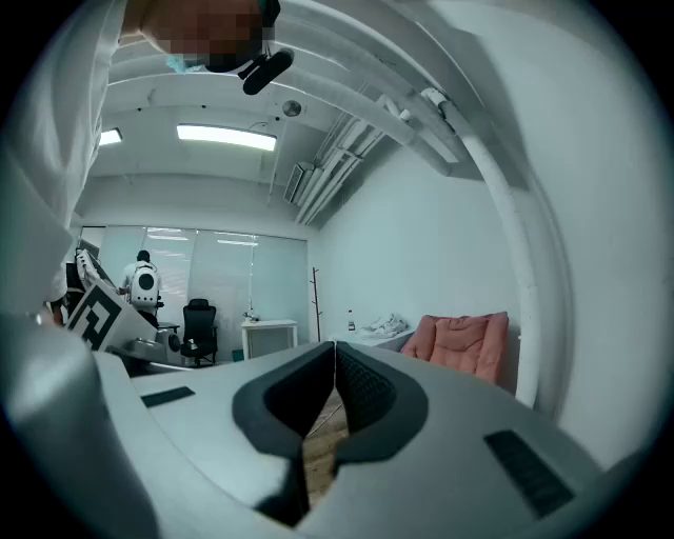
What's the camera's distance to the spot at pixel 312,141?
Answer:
It's 2.16 m away.
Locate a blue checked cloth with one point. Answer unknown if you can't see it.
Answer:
unknown
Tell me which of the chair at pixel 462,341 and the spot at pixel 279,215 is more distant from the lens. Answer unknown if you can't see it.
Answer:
The spot at pixel 279,215 is farther.
